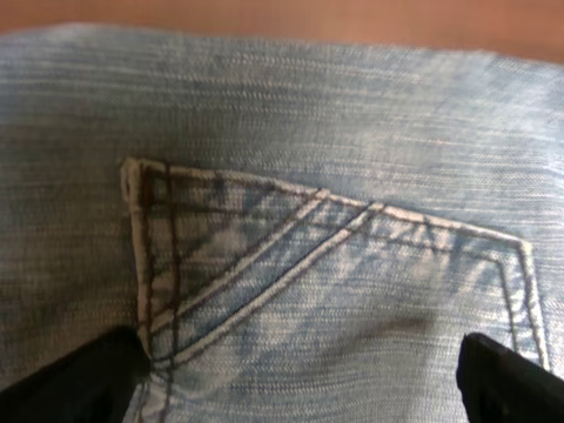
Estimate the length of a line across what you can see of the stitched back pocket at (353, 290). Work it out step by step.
True span ≈ 11.9 cm
Edge pixels: (139, 290), (536, 290)
Span in pixels = 536 - 139 = 397 px
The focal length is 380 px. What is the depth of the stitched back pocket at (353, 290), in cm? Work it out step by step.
Distance = focal length * true span / span in pixels = 380 * 11.9 / 397 = 11.4 cm
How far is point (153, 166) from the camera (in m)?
0.098
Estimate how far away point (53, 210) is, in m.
0.094
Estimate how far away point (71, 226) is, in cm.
9.5
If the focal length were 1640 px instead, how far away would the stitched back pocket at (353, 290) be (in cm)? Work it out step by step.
Distance = focal length * true span / span in pixels = 1640 * 11.9 / 397 = 49.2 cm
